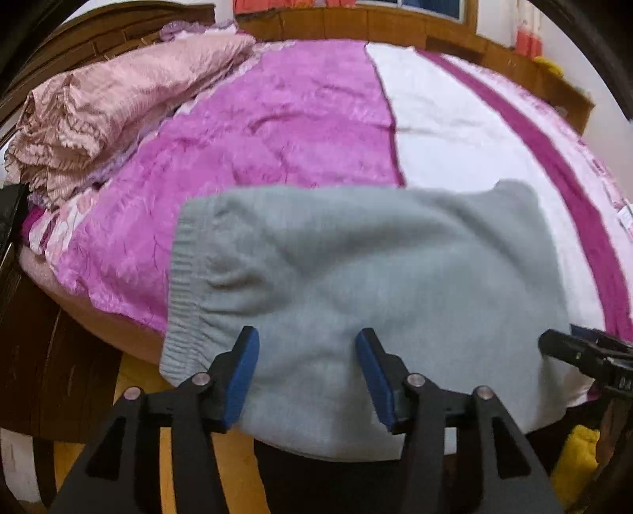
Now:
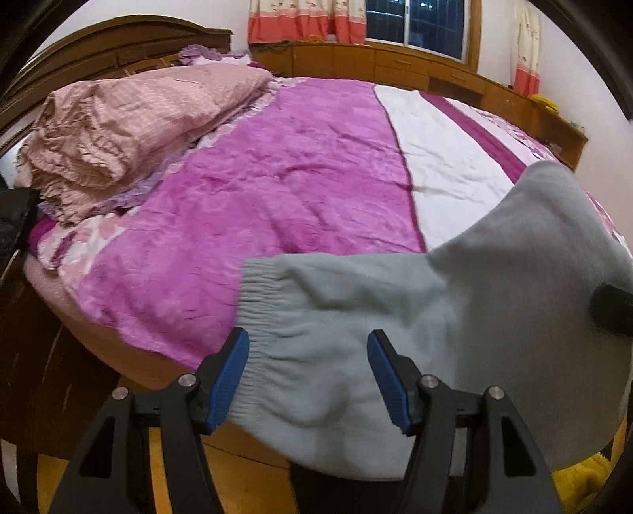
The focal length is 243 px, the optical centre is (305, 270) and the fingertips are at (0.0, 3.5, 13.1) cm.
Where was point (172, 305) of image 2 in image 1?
[129, 262]
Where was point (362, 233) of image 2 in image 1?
[329, 173]
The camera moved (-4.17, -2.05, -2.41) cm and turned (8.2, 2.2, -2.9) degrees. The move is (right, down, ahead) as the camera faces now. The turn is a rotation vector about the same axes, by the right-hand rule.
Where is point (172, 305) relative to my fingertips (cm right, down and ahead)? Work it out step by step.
Same point in image 1: (129, 262)
Lens distortion: too large to triangulate
Depth ~ 18.6 cm
Right of the camera ~ -11.5 cm
Down from the camera ~ 3.0 cm
Offset = (right, down, depth) - fingertips = (-11.5, 3.0, 18.6) - (0.0, 3.5, 13.1) = (-11.5, -0.5, 5.5) cm
Would closing now pinch that exact spot? no
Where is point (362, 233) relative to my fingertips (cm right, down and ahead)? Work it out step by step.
Same point in image 1: (329, 173)
Lens distortion: small
With the camera's turn undone = (329, 173) rotated by (-8.2, -2.2, 2.9) degrees = (323, 213)
Shift in x = 323 - 362 = -39 px
Pixels from centre = 323 - 305 = 18 px
Depth = (focal length * move right - pixels from centre * move ahead) / shift = (243 * (-4.17) - 18 * (-2.41)) / (-39) = (-1013.31 - (-43.38)) / (-39) = -969.93 / (-39) = 24.9 cm
Right of the camera ~ 6.0 cm
Down from the camera ~ -3.9 cm
Offset = (right, down, depth) - fingertips = (6.0, -3.9, 24.9) - (0.0, 3.5, 13.1) = (6.0, -7.4, 11.8) cm
Would closing now pinch that exact spot? no
